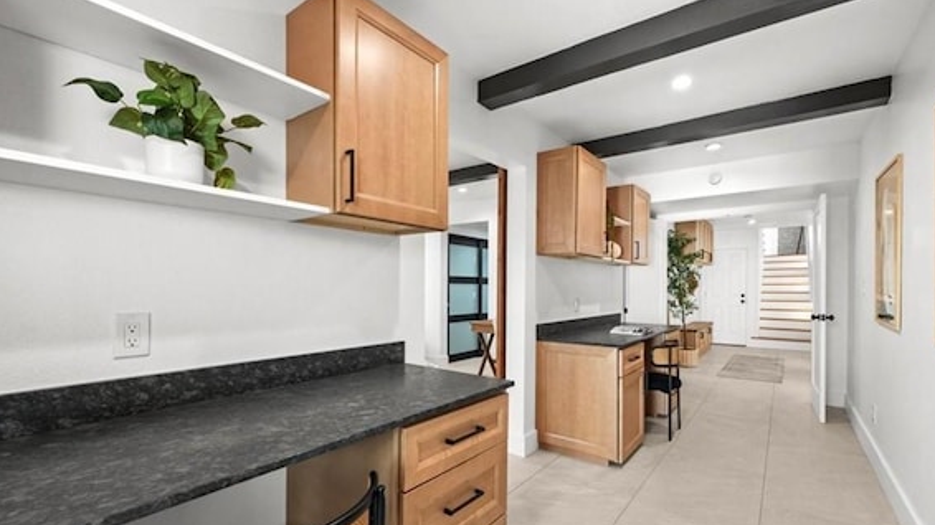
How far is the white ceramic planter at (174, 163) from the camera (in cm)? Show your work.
Endpoints: (145, 156), (204, 163)
Physical size ≈ 16.0 cm
Size in pixels = √((204 − 145)² + (163 − 156)²) = 59 px
Focal length ≈ 440 px
Distance from the camera = focal length × physical size / size in pixels = 440 × 16.0 / 59 = 119.3 cm
